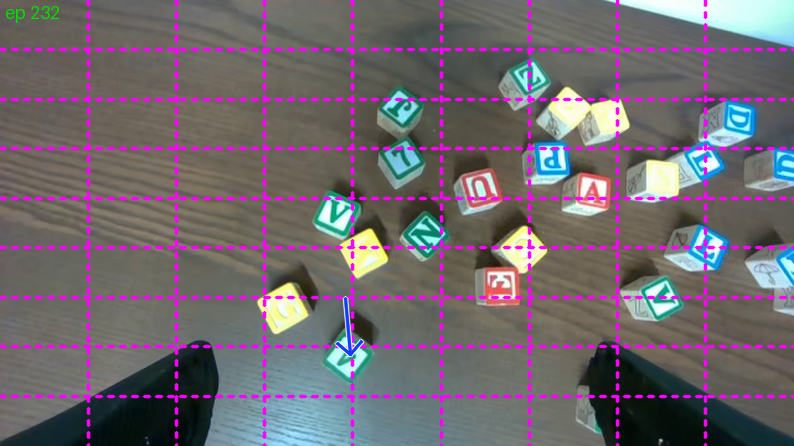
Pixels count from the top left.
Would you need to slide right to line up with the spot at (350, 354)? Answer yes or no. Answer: no
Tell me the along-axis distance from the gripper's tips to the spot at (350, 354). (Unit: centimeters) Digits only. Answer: 16.2
